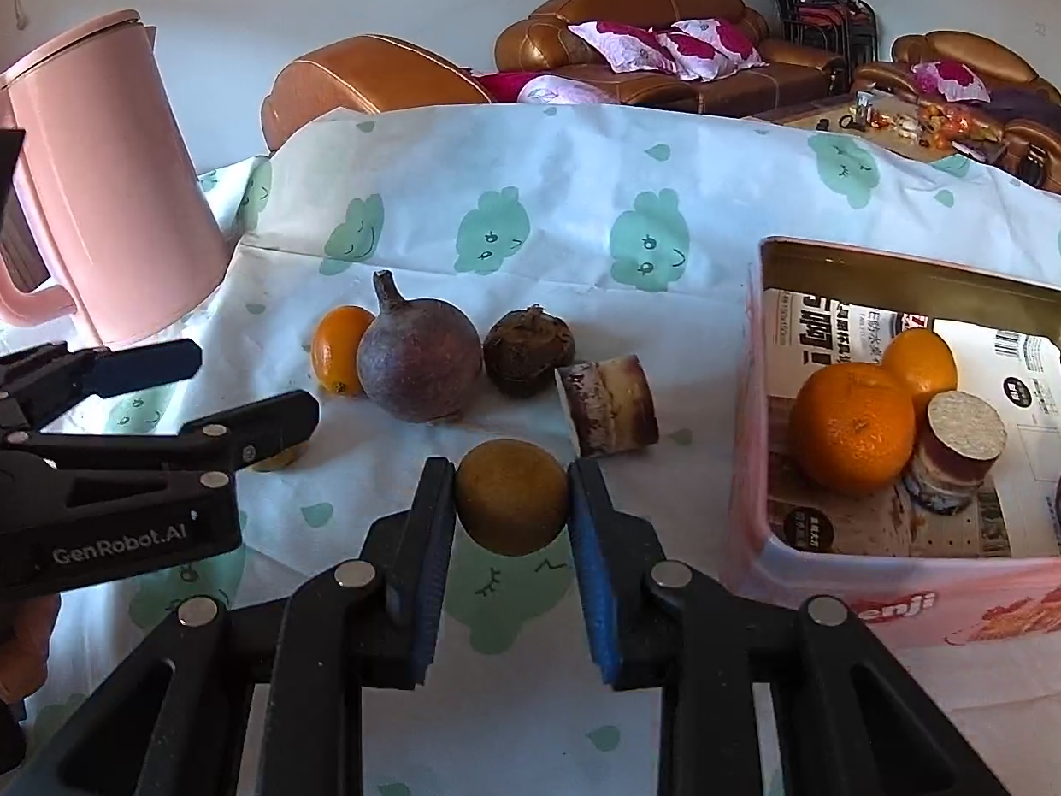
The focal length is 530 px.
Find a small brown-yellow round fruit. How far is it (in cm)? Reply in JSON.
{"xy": [511, 496], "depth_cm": 10.8}
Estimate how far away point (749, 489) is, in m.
0.119
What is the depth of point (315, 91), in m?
1.237
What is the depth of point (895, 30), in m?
2.639
